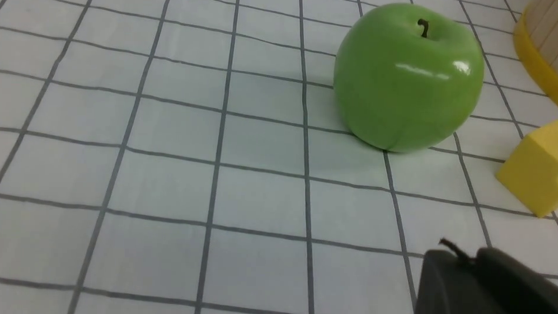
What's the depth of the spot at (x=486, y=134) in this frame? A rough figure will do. 35 cm
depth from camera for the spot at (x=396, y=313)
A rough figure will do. 24 cm
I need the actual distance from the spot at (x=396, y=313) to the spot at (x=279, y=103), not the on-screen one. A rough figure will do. 14 cm
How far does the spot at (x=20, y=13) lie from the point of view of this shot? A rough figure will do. 32 cm
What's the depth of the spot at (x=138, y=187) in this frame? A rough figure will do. 25 cm
